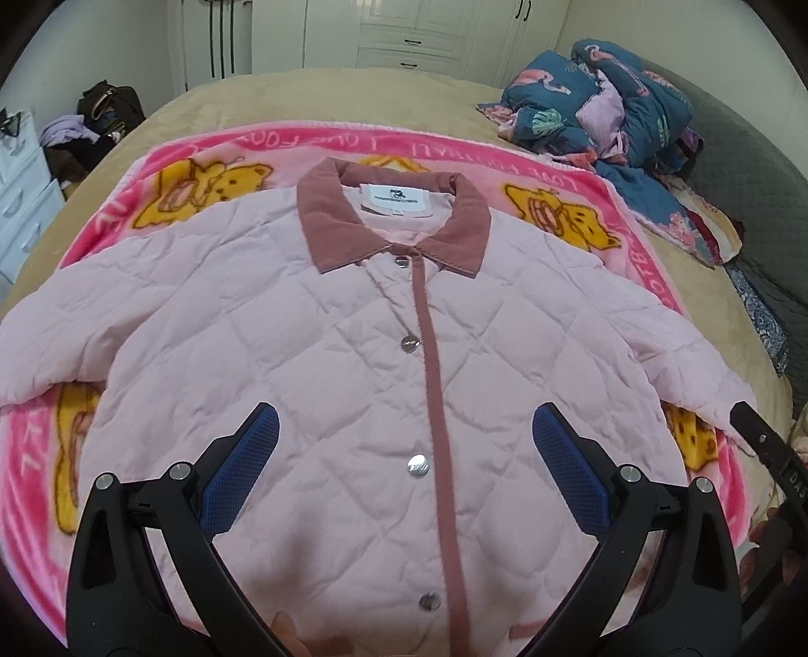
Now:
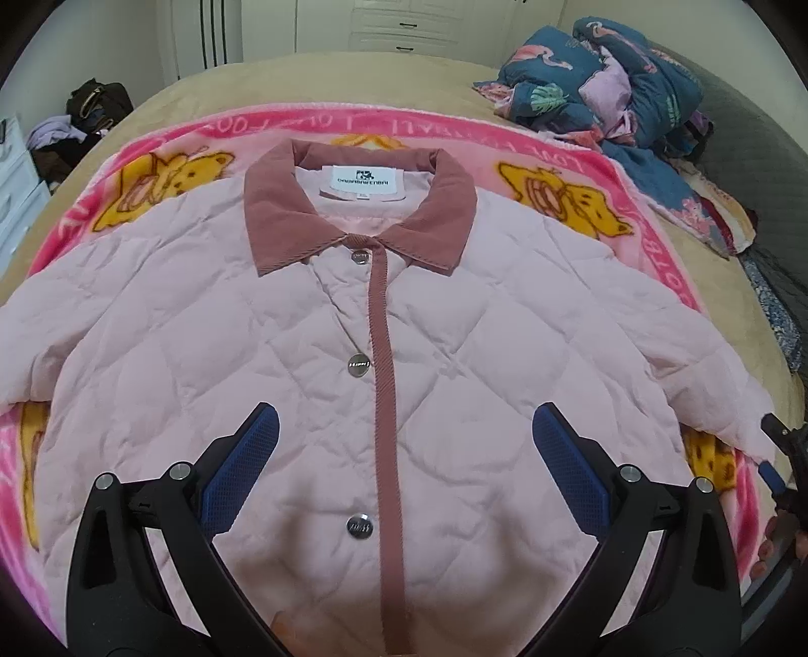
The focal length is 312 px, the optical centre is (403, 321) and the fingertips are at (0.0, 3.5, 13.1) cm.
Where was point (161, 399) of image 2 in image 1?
[237, 372]
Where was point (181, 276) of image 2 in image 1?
[246, 270]
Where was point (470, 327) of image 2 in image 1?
[491, 317]
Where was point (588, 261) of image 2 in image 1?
[581, 269]
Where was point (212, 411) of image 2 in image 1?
[288, 381]
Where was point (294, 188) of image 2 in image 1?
[343, 202]
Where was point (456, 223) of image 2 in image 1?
[476, 237]
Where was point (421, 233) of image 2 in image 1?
[450, 244]
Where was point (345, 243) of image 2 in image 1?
[390, 250]
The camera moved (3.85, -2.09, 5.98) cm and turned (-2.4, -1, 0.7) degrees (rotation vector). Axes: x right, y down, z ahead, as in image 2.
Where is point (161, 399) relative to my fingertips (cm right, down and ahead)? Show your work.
In image 1: (237, 372)
Lens distortion: too large to triangulate
Estimated depth ≈ 15.7 cm
Right of the camera ≈ -16.2 cm
Down from the camera ≈ 5.2 cm
From the fingertips = (right, down, depth) − fingertips = (-16.2, 5.2, 15.7) − (0.0, 3.5, 13.1) = (-16.2, 1.7, 2.6) cm
Between the fingers? no
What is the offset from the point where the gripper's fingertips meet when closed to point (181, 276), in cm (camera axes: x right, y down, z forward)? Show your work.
In image 1: (246, 270)
Lens distortion: too large to triangulate
Estimated depth ≈ 20.8 cm
Right of the camera ≈ -18.4 cm
Down from the camera ≈ -3.8 cm
From the fingertips = (right, down, depth) − fingertips = (-18.4, -3.8, 20.8) − (0.0, 3.5, 13.1) = (-18.4, -7.3, 7.7) cm
Between the fingers? no
